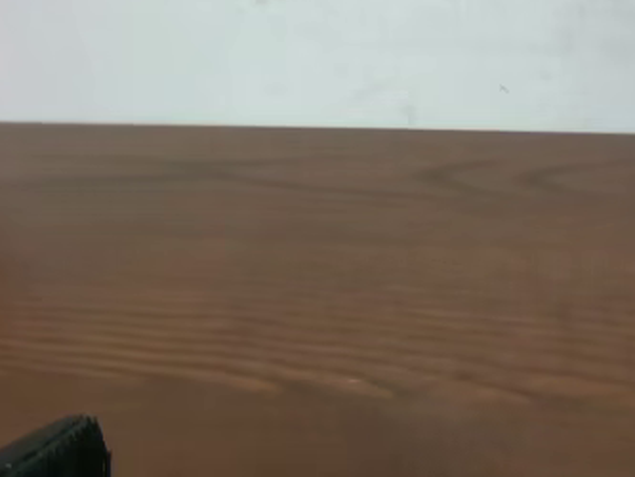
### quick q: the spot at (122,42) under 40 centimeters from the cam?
no

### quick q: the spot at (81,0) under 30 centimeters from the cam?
no

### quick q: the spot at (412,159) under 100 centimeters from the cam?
yes

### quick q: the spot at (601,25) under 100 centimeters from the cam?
yes

